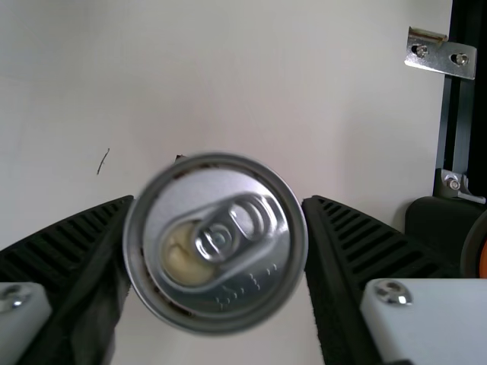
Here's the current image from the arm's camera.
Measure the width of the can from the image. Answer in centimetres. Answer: 6.0
